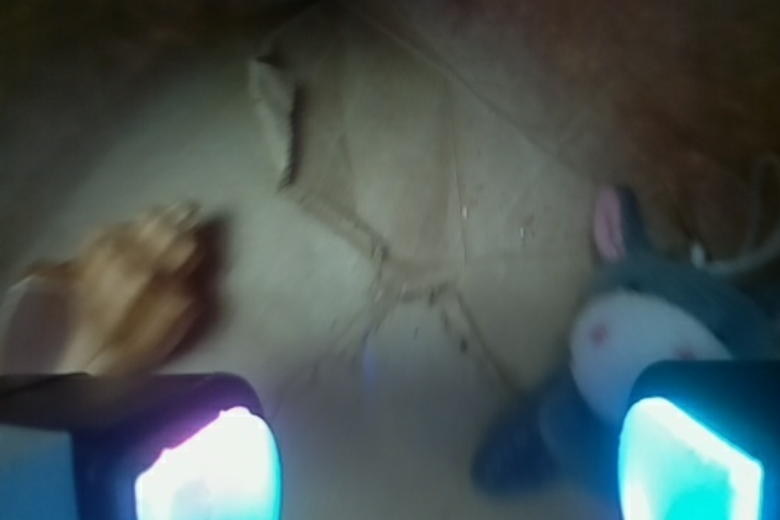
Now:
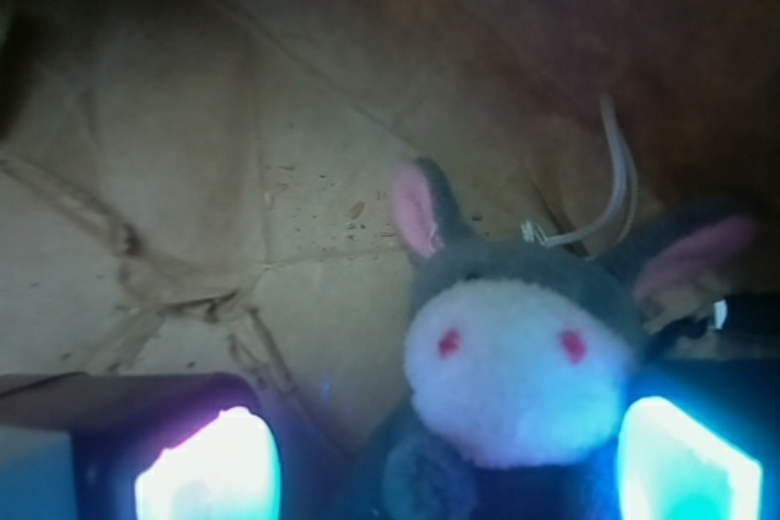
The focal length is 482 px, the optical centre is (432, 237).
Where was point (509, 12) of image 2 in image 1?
[665, 76]
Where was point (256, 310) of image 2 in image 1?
[460, 295]
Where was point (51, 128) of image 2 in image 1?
[318, 165]
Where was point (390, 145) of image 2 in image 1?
[555, 168]
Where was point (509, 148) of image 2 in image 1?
[654, 172]
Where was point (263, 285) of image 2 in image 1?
[464, 277]
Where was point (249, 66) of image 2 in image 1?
[448, 107]
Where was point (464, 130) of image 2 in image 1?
[616, 156]
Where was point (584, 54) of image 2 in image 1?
[726, 113]
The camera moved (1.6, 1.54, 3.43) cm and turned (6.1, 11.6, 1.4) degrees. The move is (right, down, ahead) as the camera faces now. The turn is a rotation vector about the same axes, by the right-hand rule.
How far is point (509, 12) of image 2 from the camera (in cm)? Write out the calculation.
Match in image 1: (665, 76)
Lens distortion: small
With the camera's turn undone = (665, 76) rotated by (-6.1, -11.6, -1.4) degrees = (546, 137)
Shift in y = 137 - 12 = 125 px
Pixels from centre = 137 - 237 = -100 px
Depth = (focal length · move down - pixels from centre · move ahead) / shift = (482 · 1.54 - (-100) · 3.43) / 125 = (742.28 - (-343)) / 125 = 1085.28 / 125 = 8.7 cm
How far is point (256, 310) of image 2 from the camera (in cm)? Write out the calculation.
Match in image 1: (460, 295)
Lens distortion: small
With the camera's turn undone = (460, 295) rotated by (-6.1, -11.6, -1.4) degrees = (364, 349)
Shift in x = 364 - 256 = 108 px
Pixels from centre = 364 - 432 = -68 px
Depth = (focal length · move right - pixels from centre · move ahead) / shift = (482 · 1.6 - (-68) · 3.43) / 108 = (771.2 - (-233.24)) / 108 = 1004.44 / 108 = 9.3 cm
